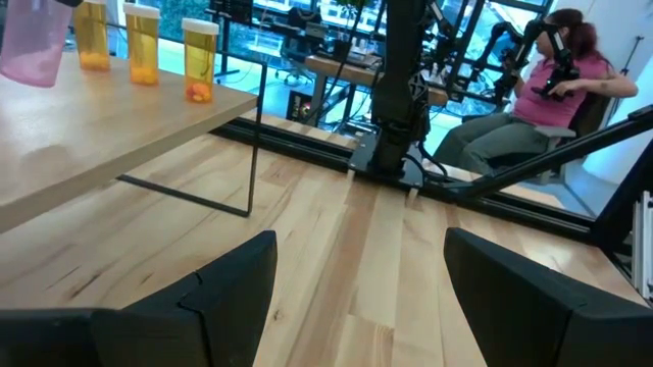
[request] Compared with the jaws, is the pink bottle on the left or the right?
[reply] That's left.
[request] Compared with the jaws, is the cap at (198, 25) on the left or the right?
[reply] That's left.
[request] In the end effector's frame, where vertically is the cap at (198, 25) compared with the gripper's line of pointing? Give it in mm.
[reply] I'd say 85 millimeters up.
